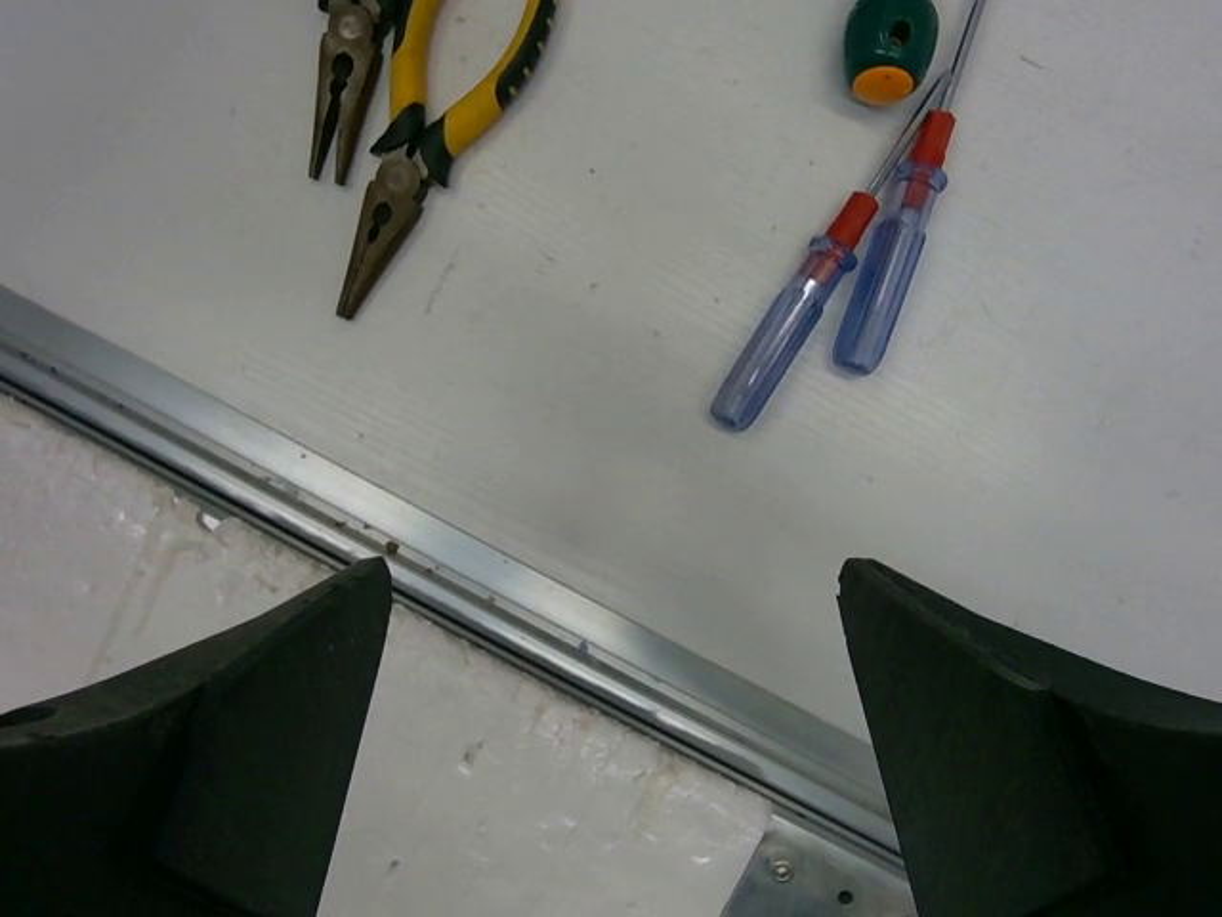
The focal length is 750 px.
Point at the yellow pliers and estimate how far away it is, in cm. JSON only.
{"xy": [417, 151], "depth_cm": 29.5}
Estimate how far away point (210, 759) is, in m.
0.09
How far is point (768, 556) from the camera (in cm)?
30.4
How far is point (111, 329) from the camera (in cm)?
31.7
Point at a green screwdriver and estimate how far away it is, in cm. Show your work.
Position in the image: (888, 33)
Edges: (844, 52), (934, 52)
Span in pixels = 934 - 844 = 90 px
True span ≈ 3.1 cm
Depth = focal length * true span / span in pixels = 750 * 3.1 / 90 = 25.8 cm
